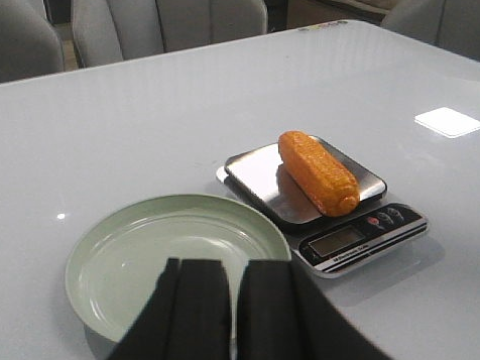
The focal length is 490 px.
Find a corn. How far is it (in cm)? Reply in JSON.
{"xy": [330, 186], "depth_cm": 45.9}
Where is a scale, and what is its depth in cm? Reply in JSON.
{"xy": [332, 245], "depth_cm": 46.6}
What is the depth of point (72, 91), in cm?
82.0
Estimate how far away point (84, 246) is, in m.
0.459
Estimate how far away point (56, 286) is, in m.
0.451
